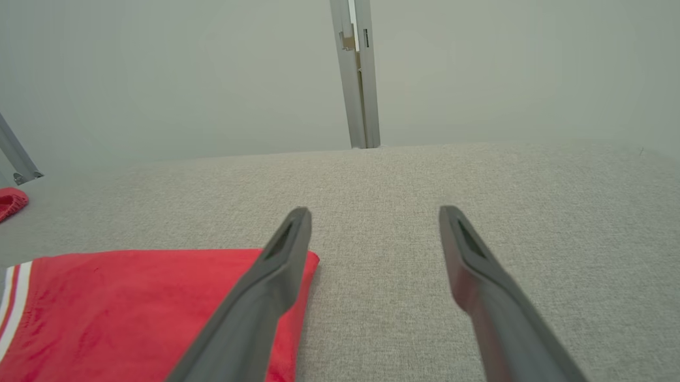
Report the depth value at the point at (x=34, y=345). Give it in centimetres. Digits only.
21.1
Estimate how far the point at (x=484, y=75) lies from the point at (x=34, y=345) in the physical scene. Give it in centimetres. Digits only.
75.3
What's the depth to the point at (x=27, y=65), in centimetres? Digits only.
82.5
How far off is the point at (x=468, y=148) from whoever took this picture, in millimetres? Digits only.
446
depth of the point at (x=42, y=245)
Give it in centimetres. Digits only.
36.9
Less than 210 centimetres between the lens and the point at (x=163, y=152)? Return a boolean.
True
